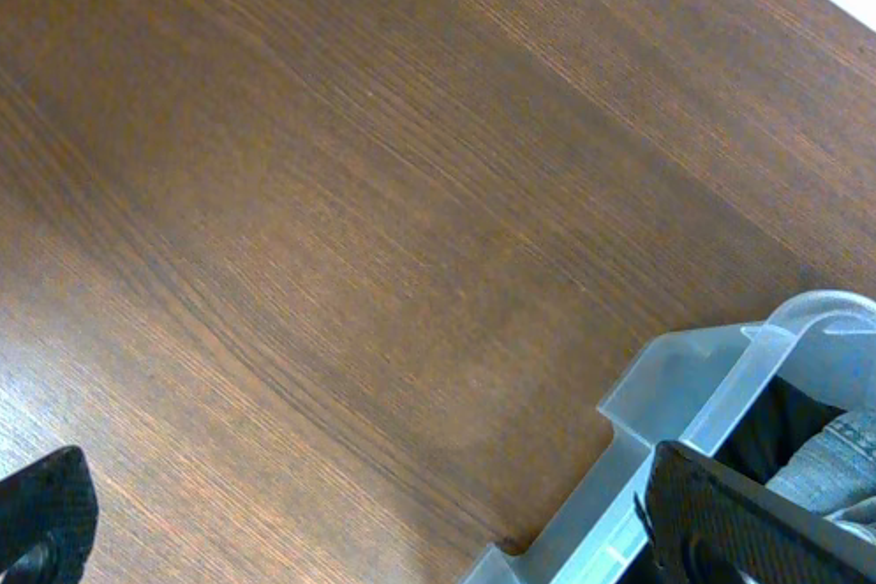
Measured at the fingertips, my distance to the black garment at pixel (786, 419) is 28.1 cm.
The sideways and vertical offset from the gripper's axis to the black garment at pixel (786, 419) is 20.6 cm to the right and 11.7 cm down.
